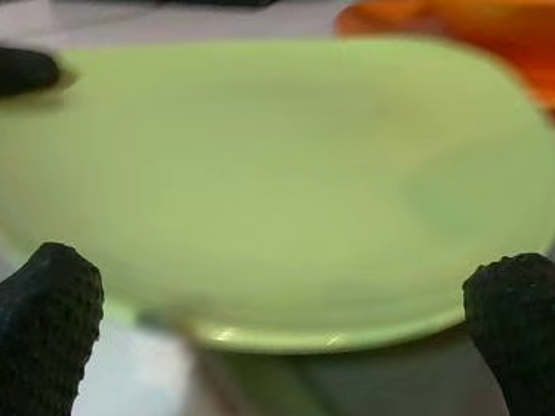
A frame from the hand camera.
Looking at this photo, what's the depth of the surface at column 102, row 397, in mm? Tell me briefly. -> Depth: 154 mm.
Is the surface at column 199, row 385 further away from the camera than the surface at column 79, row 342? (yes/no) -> Yes.
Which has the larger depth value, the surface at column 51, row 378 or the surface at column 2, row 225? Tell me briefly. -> The surface at column 2, row 225 is the farther one.
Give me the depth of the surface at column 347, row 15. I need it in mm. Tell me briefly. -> Its depth is about 389 mm.
